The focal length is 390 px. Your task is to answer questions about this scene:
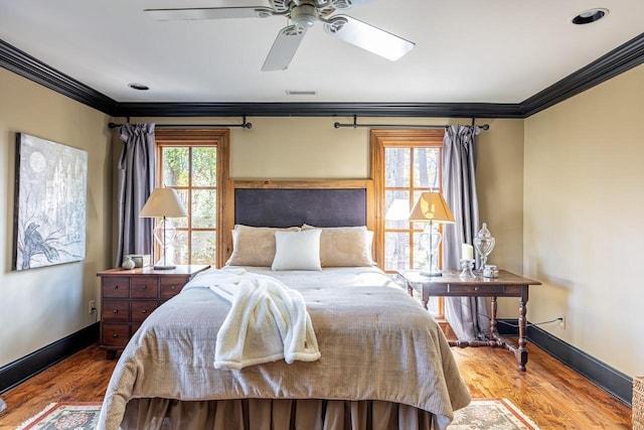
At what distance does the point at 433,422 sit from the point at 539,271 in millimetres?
2546

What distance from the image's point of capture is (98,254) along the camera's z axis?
406 cm

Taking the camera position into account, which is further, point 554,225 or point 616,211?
point 554,225

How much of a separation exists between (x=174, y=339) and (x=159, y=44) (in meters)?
2.01

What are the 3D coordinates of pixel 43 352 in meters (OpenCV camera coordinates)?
(-2.32, 1.15, 3.27)

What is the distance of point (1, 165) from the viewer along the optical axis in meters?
2.85

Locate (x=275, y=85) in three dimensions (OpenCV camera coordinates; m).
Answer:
(-0.43, -1.20, 3.62)

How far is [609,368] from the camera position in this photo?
2.96 meters

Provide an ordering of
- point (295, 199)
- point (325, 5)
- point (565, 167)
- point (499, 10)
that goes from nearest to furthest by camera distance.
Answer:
point (325, 5) < point (499, 10) < point (565, 167) < point (295, 199)

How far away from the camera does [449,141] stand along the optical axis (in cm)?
415

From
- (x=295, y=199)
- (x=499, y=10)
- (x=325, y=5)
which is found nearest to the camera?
(x=325, y=5)

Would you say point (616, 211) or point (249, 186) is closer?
point (616, 211)

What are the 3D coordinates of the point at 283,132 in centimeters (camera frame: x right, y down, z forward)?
(-42, -90, 428)

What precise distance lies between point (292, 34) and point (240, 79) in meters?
1.55

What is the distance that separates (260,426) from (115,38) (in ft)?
8.56

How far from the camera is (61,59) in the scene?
3.03m

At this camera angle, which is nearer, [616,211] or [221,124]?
[616,211]

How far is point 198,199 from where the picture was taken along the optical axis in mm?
4332

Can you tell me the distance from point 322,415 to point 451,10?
2.37 metres

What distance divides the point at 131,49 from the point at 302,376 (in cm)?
253

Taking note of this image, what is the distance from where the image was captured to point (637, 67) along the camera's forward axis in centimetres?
272

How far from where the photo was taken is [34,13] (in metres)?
2.32

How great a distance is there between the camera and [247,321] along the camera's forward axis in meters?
1.99
